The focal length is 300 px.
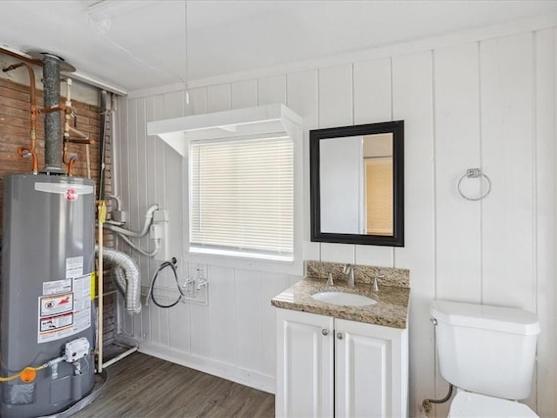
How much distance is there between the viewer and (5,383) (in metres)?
1.90

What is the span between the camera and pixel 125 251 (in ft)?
9.59

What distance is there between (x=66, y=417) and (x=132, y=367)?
24.4 inches

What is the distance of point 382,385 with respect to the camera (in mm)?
1438

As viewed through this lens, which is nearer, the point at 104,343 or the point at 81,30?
the point at 81,30

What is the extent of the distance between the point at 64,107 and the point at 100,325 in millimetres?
1577

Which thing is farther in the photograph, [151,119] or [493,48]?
[151,119]

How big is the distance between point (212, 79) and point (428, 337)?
7.95 ft

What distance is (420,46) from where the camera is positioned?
180 centimetres

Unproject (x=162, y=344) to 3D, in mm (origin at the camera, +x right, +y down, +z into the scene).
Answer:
(-1051, 1225, 2772)

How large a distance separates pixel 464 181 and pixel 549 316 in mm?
844

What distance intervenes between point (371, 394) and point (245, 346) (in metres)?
1.16

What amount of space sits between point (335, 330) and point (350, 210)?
78 centimetres

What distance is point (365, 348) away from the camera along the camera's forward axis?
147cm

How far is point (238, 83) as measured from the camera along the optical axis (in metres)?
2.36

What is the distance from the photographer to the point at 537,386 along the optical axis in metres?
1.59

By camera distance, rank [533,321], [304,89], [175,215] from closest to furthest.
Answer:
1. [533,321]
2. [304,89]
3. [175,215]

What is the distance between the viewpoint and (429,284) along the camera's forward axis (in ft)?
5.95

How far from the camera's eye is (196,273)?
258 cm

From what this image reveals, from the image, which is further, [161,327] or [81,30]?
[161,327]

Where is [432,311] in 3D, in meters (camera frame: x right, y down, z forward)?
(0.86, 0.58, 1.65)

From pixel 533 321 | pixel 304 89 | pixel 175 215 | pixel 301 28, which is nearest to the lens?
pixel 533 321

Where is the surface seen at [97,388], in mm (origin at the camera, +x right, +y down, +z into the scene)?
(-1325, 1315, 2262)
